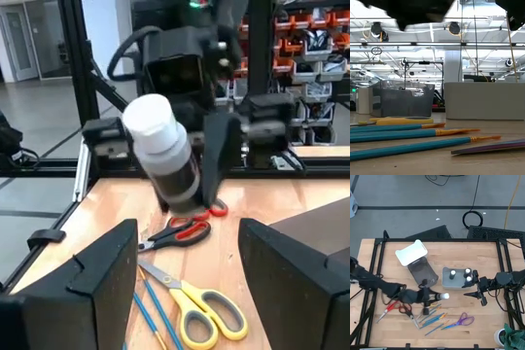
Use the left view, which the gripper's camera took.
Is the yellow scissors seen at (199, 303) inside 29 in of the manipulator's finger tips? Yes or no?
Yes.

